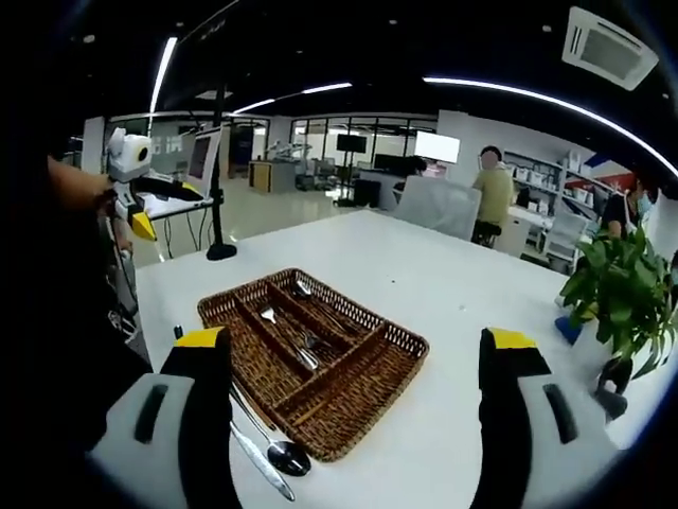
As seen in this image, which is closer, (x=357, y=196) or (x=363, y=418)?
(x=363, y=418)

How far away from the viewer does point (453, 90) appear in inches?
140.73

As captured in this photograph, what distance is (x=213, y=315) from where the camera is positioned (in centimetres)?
36.3

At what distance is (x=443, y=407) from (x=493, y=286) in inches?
19.11

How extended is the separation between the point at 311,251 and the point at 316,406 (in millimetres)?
519

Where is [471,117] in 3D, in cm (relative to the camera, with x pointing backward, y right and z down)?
(-406.0, 278.6, -274.4)

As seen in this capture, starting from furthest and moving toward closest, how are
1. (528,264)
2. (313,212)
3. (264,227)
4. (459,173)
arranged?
1. (459,173)
2. (313,212)
3. (264,227)
4. (528,264)

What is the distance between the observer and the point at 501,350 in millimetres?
72

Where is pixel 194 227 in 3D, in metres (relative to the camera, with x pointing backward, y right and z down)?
(-2.730, -2.310, -0.136)

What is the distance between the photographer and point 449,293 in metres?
0.562

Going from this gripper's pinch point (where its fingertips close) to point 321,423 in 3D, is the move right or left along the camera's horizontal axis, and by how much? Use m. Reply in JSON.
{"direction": "left", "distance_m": 0.049}

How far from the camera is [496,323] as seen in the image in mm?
444

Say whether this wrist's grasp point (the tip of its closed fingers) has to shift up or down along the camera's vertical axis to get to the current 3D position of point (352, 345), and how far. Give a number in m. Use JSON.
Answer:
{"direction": "down", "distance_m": 0.116}

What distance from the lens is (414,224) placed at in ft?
4.005

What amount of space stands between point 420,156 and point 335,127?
11.298 ft

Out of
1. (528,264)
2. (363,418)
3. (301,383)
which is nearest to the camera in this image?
(363,418)

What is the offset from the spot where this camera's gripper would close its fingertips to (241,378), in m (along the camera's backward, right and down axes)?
(-0.106, -0.161, 0.138)

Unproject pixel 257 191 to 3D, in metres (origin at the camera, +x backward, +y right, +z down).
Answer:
(-5.130, -2.286, -1.120)

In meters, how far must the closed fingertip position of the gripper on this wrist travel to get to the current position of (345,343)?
0.236

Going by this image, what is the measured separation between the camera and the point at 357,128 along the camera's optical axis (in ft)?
17.739

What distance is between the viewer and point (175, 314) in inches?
13.58

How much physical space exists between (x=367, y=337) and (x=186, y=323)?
355mm

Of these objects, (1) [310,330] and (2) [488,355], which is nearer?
(2) [488,355]

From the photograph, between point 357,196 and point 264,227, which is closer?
point 264,227

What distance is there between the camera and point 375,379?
0.985 feet

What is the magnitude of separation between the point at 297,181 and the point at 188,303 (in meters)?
5.480

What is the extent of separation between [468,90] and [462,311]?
4.725m
